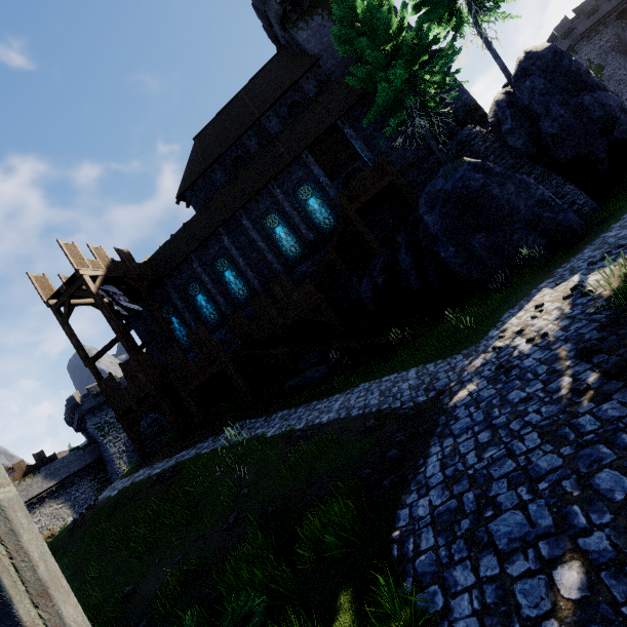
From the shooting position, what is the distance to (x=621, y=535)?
282cm

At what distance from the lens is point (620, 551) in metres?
2.72

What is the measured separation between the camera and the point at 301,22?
2446 cm

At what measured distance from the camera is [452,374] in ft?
29.9

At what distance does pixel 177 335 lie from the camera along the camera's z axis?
84.0ft

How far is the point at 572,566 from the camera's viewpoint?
9.33 ft

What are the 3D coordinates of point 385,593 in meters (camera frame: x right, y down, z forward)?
(0.77, 3.01, 3.59)

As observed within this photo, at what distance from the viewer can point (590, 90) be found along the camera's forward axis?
16.7 metres

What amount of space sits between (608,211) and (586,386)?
46.4 ft

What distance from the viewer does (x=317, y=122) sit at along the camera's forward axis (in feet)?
71.6

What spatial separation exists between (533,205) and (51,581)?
18.0m

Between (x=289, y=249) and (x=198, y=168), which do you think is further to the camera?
(x=198, y=168)

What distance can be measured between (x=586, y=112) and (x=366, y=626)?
74.2ft

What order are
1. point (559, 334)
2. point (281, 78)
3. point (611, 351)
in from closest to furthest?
1. point (611, 351)
2. point (559, 334)
3. point (281, 78)

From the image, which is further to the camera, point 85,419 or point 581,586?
point 85,419

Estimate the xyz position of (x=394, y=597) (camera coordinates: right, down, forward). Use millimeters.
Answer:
(884, 3114, 3659)

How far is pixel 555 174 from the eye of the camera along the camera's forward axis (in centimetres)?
1741

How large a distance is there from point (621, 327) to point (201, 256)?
23706 mm

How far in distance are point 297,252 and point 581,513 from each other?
20.8 meters

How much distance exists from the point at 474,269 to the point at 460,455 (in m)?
13.8

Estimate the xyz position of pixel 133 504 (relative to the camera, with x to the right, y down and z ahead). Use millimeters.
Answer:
(-7377, 7809, 13480)

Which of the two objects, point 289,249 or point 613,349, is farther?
point 289,249

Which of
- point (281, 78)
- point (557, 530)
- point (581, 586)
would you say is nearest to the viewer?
point (581, 586)
